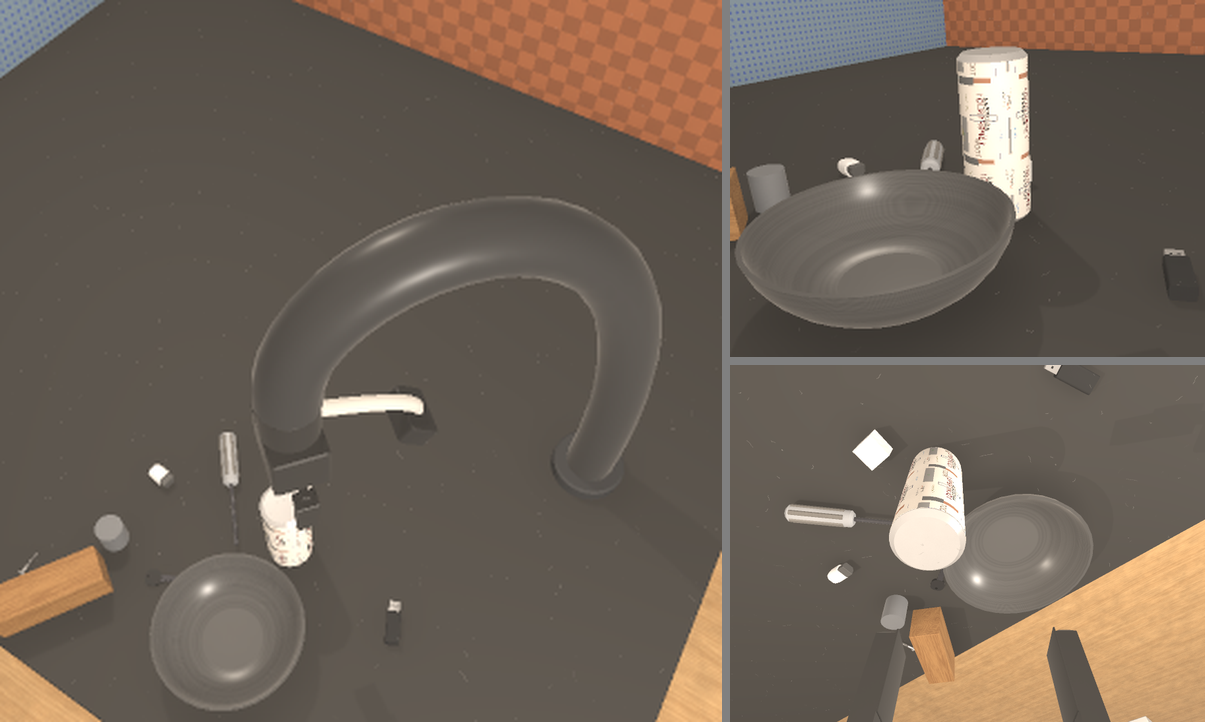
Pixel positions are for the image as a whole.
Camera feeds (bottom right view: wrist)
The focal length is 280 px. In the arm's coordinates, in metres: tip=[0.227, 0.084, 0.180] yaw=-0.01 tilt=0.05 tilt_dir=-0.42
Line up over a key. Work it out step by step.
Key: at (938, 582)
Going straight down, the gripper lands at: (962, 461)
Gap right in the picture ≈ -0.039 m
Gap up in the picture ≈ -0.167 m
Picture right, in the arm's axes = (cos(yaw), sin(yaw)) = (cos(-0.01), sin(-0.01)) = (1.000, -0.010)
Picture up, in the arm's axes = (-sin(yaw), cos(yaw)) = (0.010, 1.000)
Move = gap right * picture right + gap up * picture up = -0.039 * (1.000, -0.010) + (-0.167) * (0.010, 1.000) = (-0.041, -0.167) m
Target = tip + move = (0.227, 0.084) + (-0.041, -0.167) = (0.186, -0.083) m
Distance to move = sqrt((-0.041)^2 + (-0.167)^2) = 0.172 m
Already lined up (within 0.02 m)? 0.172 >= 0.02, so no
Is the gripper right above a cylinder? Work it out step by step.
Cylinder: at (894, 612)
Going straight down, the gripper lands at: (962, 461)
Gap right in the picture ≈ -0.100 m
Gap up in the picture ≈ -0.192 m
Picture right, in the arm's axes = (cos(yaw), sin(yaw)) = (cos(-0.01), sin(-0.01)) = (1.000, -0.010)
Picture up, in the arm's axes = (-sin(yaw), cos(yaw)) = (0.010, 1.000)
Move = gap right * picture right + gap up * picture up = -0.100 * (1.000, -0.010) + (-0.192) * (0.010, 1.000) = (-0.102, -0.191) m
Target = tip + move = (0.227, 0.084) + (-0.102, -0.191) = (0.125, -0.107) m
Distance to move = sqrt((-0.102)^2 + (-0.191)^2) = 0.217 m
Lined up (within 0.02 m)? 0.217 >= 0.02, so no
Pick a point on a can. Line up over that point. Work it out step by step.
Can: at (931, 512)
Going straight down, the gripper lands at: (962, 461)
Gap right in the picture ≈ -0.022 m
Gap up in the picture ≈ 0.015 m (measured parallel to the ground, though from here the point appears below the landing spot)
Picture right, in the arm's axes = (cos(yaw), sin(yaw)) = (cos(-0.01), sin(-0.01)) = (1.000, -0.010)
Picture up, in the arm's axes = (-sin(yaw), cos(yaw)) = (0.010, 1.000)
Move = gap right * picture right + gap up * picture up = -0.022 * (1.000, -0.010) + 0.015 * (0.010, 1.000) = (-0.022, 0.015) m
Target = tip + move = (0.227, 0.084) + (-0.022, 0.015) = (0.205, 0.099) m
Distance to move = sqrt((-0.022)^2 + 0.015^2) = 0.027 m
Already lined up (within 0.02 m)? 0.027 >= 0.02, so no
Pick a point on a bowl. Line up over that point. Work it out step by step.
Bowl: at (1020, 554)
Going straight down, the gripper lands at: (962, 461)
Gap right in the picture ≈ 0.071 m
Gap up in the picture ≈ -0.125 m
Picture right, in the arm's axes = (cos(yaw), sin(yaw)) = (cos(-0.01), sin(-0.01)) = (1.000, -0.010)
Picture up, in the arm's axes = (-sin(yaw), cos(yaw)) = (0.010, 1.000)
Move = gap right * picture right + gap up * picture up = 0.071 * (1.000, -0.010) + (-0.125) * (0.010, 1.000) = (0.070, -0.126) m
Target = tip + move = (0.227, 0.084) + (0.070, -0.126) = (0.297, -0.042) m
Distance to move = sqrt(0.070^2 + (-0.126)^2) = 0.144 m
Already lined up (within 0.02 m)? 0.144 >= 0.02, so no
